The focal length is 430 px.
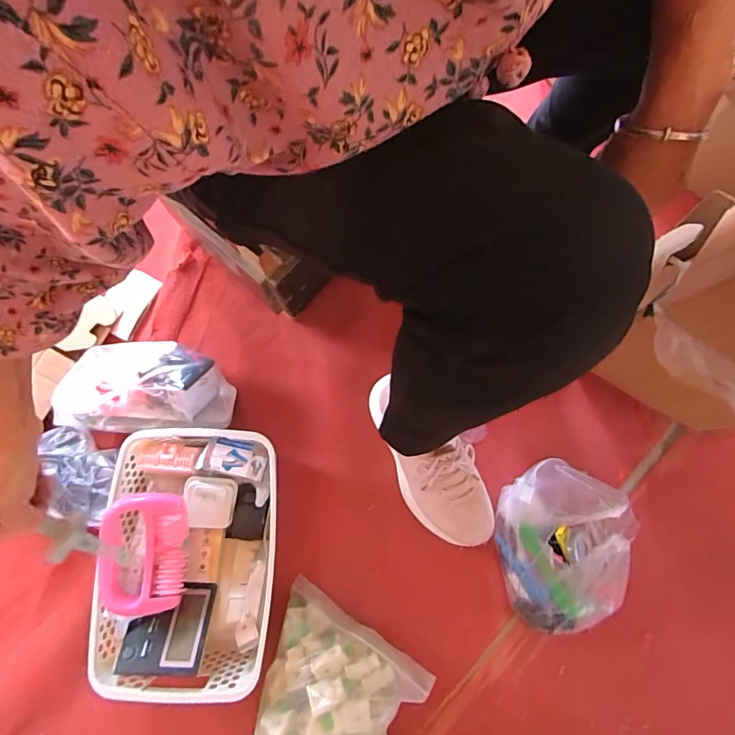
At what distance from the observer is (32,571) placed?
0.57 metres

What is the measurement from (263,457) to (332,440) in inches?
4.38

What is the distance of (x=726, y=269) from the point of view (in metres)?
0.35

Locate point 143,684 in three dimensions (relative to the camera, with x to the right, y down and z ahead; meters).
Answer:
(-0.255, 0.360, 0.484)

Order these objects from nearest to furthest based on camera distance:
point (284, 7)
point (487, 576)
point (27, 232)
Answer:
point (284, 7) < point (27, 232) < point (487, 576)

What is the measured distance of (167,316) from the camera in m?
0.64

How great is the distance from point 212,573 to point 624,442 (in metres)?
0.60

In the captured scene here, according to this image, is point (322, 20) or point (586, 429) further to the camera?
point (586, 429)

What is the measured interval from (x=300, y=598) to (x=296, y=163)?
0.54 meters

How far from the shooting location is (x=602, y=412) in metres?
0.64

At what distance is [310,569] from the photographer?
1.921 feet

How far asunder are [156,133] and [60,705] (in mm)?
729

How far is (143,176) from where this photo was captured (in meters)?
0.17

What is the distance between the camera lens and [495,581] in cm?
59.3

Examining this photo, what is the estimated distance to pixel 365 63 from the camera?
0.578ft

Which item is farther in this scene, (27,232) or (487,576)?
(487,576)

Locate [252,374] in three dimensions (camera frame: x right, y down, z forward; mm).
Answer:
(-172, 11, 638)

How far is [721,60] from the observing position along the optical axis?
0.912ft

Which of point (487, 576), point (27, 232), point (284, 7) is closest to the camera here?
point (284, 7)

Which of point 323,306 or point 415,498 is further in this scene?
point 323,306

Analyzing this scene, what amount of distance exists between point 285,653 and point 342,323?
44.6 cm

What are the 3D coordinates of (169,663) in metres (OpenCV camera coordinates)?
(-0.221, 0.331, 0.477)
